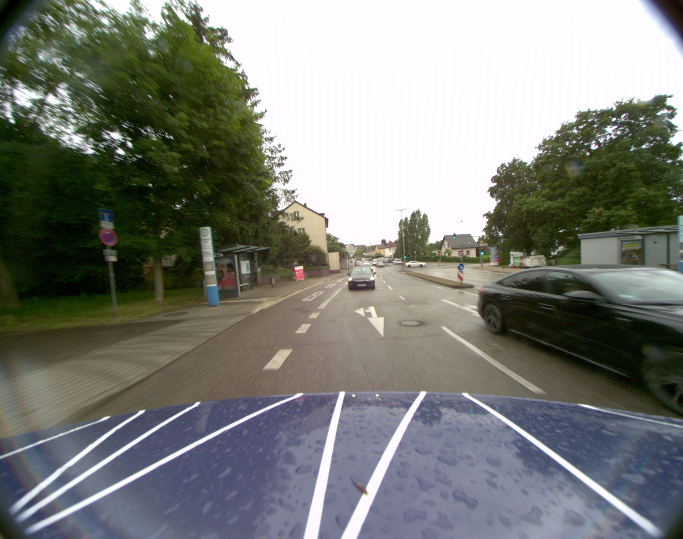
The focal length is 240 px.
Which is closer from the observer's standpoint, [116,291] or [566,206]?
[116,291]

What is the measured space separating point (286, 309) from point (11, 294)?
33.9 ft

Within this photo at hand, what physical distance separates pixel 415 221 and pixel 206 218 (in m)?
75.1

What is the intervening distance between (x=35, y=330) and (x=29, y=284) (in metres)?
6.84

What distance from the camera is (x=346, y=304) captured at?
1082 centimetres

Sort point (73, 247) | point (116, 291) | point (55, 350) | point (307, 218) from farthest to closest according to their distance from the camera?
point (307, 218), point (116, 291), point (73, 247), point (55, 350)

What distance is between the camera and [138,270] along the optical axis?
1707 centimetres

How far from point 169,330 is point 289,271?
21.2 m

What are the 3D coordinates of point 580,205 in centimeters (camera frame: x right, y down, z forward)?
(2581, -719, 2606)

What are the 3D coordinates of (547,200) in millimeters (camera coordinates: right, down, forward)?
(27375, -9555, 32125)

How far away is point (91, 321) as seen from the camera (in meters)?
8.59

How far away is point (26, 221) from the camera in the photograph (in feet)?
36.7

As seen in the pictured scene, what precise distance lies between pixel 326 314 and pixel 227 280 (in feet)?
23.6

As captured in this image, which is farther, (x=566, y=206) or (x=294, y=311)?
(x=566, y=206)

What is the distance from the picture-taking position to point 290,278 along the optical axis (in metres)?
26.8

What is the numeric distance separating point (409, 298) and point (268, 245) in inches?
470

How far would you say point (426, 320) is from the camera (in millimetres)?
7335

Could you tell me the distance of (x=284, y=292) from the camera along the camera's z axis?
50.0ft

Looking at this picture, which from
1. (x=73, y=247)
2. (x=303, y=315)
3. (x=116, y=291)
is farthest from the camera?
(x=116, y=291)

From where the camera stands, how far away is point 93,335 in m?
6.87

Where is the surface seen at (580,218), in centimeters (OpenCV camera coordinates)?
(2612, -591, 2639)

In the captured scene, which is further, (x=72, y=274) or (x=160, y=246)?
(x=72, y=274)

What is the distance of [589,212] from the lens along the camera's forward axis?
1002 inches
